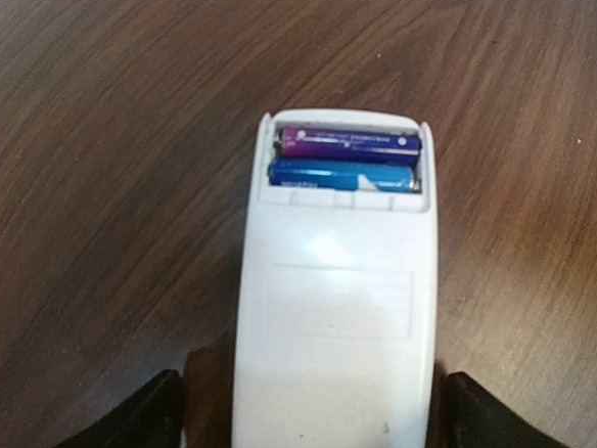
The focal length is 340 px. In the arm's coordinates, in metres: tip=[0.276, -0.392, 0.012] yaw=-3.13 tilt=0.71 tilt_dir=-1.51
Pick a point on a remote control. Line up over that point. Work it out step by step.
Remote control: pixel (333, 308)
Spot straight below the gripper: (313, 394)
Offset right in the picture ≈ 0.006 m
Offset up in the picture ≈ 0.027 m
Picture right, in the arm's axes = (cos(yaw), sin(yaw)) = (cos(-3.13), sin(-3.13)) = (-1.000, -0.012)
Picture up, in the arm's axes = (-sin(yaw), cos(yaw)) = (0.012, -1.000)
Move = offset right · picture right + offset up · picture up = 0.006 · (-1.000, -0.012) + 0.027 · (0.012, -1.000) = (-0.006, -0.027) m
Goal = tip + move = (0.276, -0.392) + (-0.006, -0.027) = (0.270, -0.419) m
Distance to move = √((-0.006)² + (-0.027)²) = 0.028 m
Lined up to begin with (within 0.02 m)? 0.028 ≥ 0.02, so no
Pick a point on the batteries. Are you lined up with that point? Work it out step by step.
Batteries: pixel (345, 174)
Spot straight below the gripper: (313, 394)
Offset right in the picture ≈ 0.010 m
Offset up in the picture ≈ 0.064 m
Picture right, in the arm's axes = (cos(yaw), sin(yaw)) = (cos(-3.13), sin(-3.13)) = (-1.000, -0.012)
Picture up, in the arm's axes = (-sin(yaw), cos(yaw)) = (0.012, -1.000)
Move = offset right · picture right + offset up · picture up = 0.010 · (-1.000, -0.012) + 0.064 · (0.012, -1.000) = (-0.009, -0.064) m
Goal = tip + move = (0.276, -0.392) + (-0.009, -0.064) = (0.267, -0.456) m
Distance to move = √((-0.009)² + (-0.064)²) = 0.065 m
Lined up (within 0.02 m)? 0.065 ≥ 0.02, so no
